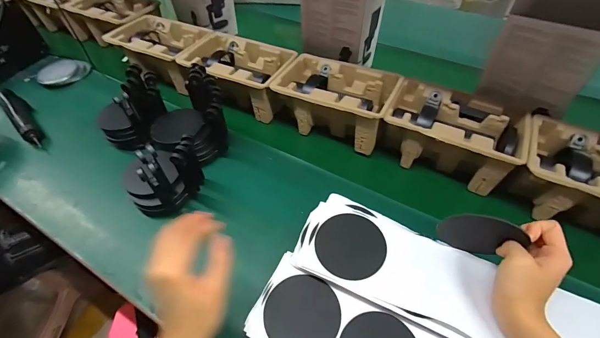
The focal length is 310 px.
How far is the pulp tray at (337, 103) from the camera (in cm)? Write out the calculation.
Opposite edges: (273, 80), (384, 115)
True span ≈ 23.6 cm
Apparent span = √((384 - 273)² + (115 - 80)²) = 116 px
Depth = focal length · true span / apparent span = 310 · 23.6 / 116 = 63.1 cm
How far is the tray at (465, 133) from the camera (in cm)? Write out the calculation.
Opposite edges: (384, 115), (525, 162)
True span ≈ 26.9 cm
Apparent span = √((525 - 384)² + (162 - 115)²) = 149 px
Depth = focal length · true span / apparent span = 310 · 26.9 / 149 = 56.0 cm
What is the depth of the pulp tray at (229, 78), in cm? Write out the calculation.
Opposite edges: (181, 70), (280, 99)
True span ≈ 23.1 cm
Apparent span = √((280 - 181)² + (99 - 70)²) = 103 px
Depth = focal length · true span / apparent span = 310 · 23.1 / 103 = 69.5 cm
